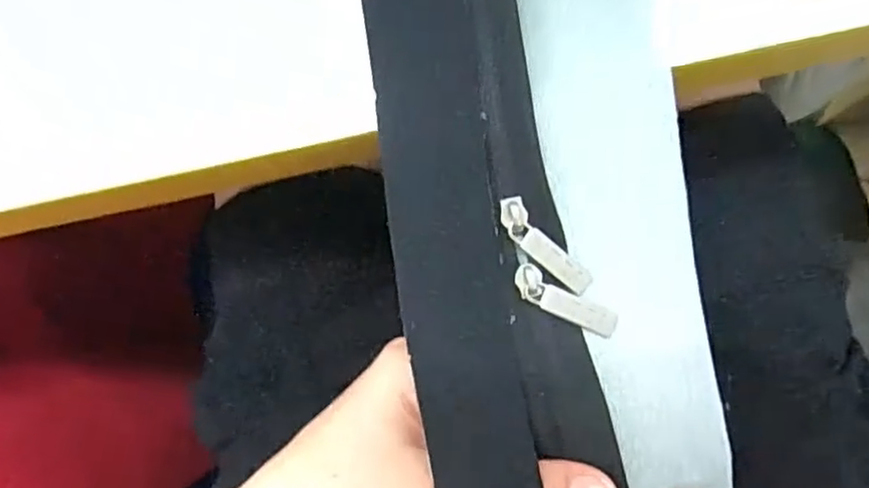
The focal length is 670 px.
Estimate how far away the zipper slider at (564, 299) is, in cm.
24.8
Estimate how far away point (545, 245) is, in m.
0.245
